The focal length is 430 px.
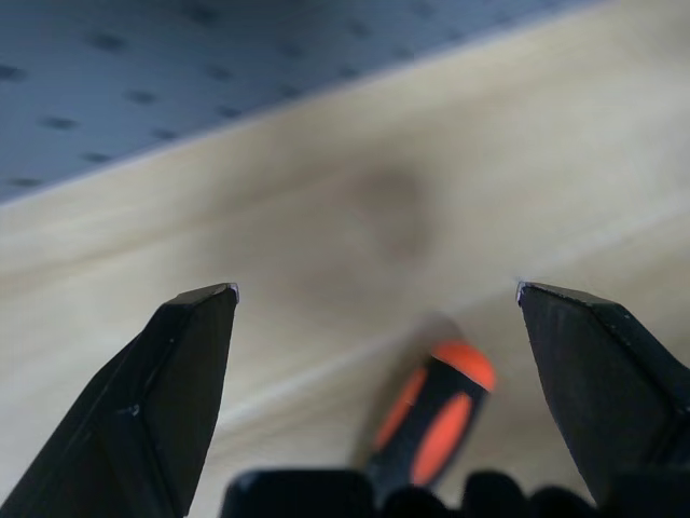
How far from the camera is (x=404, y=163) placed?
0.538 ft

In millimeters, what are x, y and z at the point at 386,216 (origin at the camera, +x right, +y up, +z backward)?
(15, 17, -160)

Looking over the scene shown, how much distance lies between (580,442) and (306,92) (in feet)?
0.47

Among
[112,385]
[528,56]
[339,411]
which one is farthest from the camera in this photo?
[528,56]

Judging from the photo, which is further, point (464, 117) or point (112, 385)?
point (464, 117)

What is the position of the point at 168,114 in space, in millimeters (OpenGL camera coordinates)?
(-63, 52, -150)

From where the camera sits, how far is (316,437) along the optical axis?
0.14 meters

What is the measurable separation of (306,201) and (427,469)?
0.10 metres

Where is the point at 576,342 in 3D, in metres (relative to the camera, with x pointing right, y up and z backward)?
(0.044, -0.016, -0.080)

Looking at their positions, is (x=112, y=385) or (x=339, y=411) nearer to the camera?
(x=112, y=385)

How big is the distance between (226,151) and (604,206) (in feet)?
0.49

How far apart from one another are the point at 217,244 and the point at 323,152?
0.05 m

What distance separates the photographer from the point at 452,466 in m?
0.14

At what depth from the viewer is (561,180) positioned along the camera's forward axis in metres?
0.17

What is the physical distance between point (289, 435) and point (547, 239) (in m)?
0.12

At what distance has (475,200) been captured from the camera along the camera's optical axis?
0.16m

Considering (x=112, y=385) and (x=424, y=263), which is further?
(x=424, y=263)

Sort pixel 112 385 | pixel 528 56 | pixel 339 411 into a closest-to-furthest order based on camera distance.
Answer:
pixel 112 385 < pixel 339 411 < pixel 528 56

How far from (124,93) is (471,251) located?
0.13 m

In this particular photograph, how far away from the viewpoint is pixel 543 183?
0.550ft

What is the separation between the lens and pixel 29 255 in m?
0.14

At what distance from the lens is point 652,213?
170 millimetres

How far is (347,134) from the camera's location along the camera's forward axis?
164 millimetres
